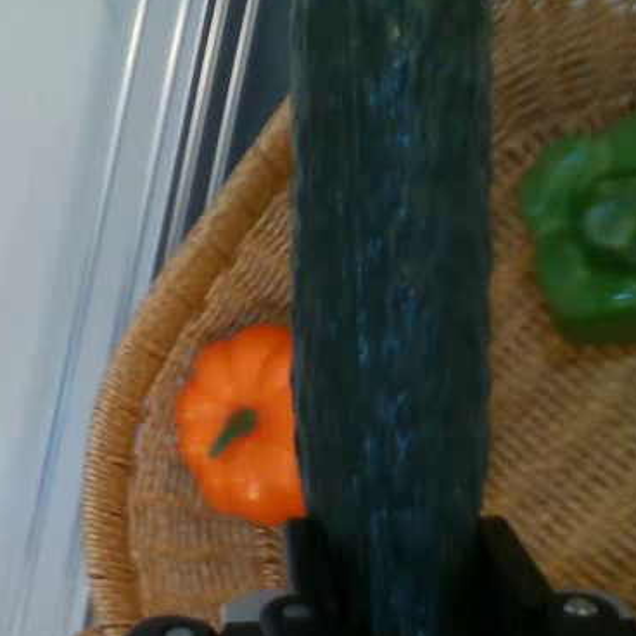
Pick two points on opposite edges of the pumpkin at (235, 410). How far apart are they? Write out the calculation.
Real size ≈ 7.7 cm
Edge pixels: (230, 338), (243, 519)
Size in pixels = √((243 − 230)² + (519 − 338)²) = 181 px
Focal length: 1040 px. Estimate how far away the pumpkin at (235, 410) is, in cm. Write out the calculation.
Distance from the camera = focal length × real size ÷ size in pixels = 1040 × 7.7 ÷ 181 = 44.2 cm
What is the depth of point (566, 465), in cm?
40.8
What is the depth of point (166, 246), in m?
0.556
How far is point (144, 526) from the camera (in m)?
0.457
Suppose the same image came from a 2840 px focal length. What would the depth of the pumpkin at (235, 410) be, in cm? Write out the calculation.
Distance from the camera = focal length × real size ÷ size in pixels = 2840 × 7.7 ÷ 181 = 120.8 cm
